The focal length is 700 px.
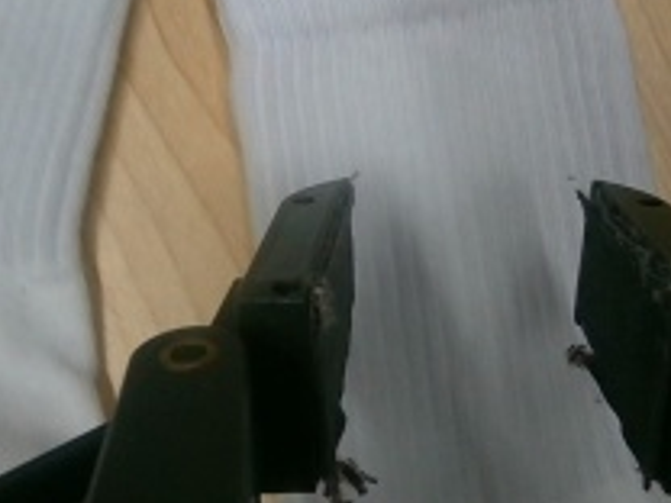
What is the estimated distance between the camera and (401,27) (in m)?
0.125

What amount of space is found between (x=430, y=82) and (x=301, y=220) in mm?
48

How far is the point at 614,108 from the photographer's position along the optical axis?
0.122 metres

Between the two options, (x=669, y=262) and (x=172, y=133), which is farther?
(x=172, y=133)

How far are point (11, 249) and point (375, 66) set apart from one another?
7.0 centimetres

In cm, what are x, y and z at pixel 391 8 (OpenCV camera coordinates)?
(1.1, -4.5, 12.6)

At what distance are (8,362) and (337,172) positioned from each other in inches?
2.47

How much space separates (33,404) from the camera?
120mm

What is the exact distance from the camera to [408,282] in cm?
12.1

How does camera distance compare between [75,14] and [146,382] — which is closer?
[146,382]

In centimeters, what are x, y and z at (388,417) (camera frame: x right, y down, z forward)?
(0.9, 2.8, 12.0)

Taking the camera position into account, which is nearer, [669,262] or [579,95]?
[669,262]

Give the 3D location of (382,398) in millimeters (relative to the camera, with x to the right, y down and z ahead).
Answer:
(8, 25, 120)

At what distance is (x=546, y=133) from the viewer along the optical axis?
122 millimetres

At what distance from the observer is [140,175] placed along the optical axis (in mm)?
125

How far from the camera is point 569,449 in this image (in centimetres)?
11.8

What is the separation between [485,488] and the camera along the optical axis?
0.387ft

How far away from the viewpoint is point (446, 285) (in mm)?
121

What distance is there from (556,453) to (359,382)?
35 millimetres

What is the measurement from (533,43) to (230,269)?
6.8 centimetres

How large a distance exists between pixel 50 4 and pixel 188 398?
0.090m
